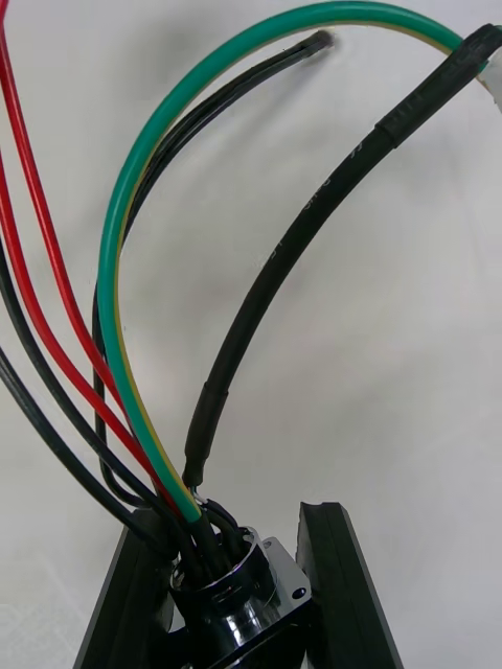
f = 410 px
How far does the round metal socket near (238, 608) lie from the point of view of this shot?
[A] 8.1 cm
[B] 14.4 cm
A
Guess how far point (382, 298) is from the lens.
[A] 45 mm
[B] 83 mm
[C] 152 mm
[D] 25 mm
C
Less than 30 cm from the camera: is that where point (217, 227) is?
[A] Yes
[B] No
A
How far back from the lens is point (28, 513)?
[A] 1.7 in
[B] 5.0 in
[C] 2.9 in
B
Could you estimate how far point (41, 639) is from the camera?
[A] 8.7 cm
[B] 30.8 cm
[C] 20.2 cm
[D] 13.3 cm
D
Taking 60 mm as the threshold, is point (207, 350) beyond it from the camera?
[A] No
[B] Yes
B
